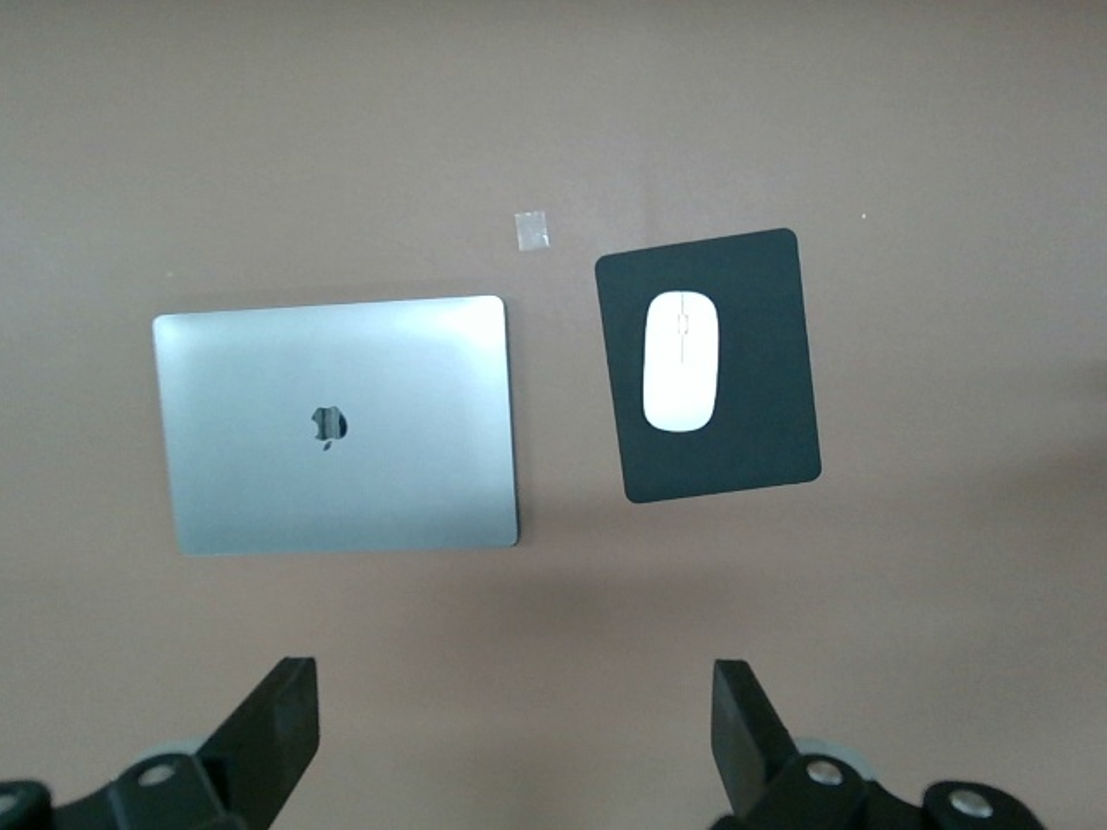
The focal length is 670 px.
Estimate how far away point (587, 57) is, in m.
0.53
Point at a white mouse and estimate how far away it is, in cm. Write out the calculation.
Position in the image: (682, 319)
Edges: (681, 291), (681, 431)
Size in the image = 431 - 291 = 140 px
Physical size ≈ 11.5 cm
Distance = focal length × physical size / size in the image = 670 × 11.5 / 140 = 55.0 cm
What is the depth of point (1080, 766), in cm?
56.5
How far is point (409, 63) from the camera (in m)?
0.54
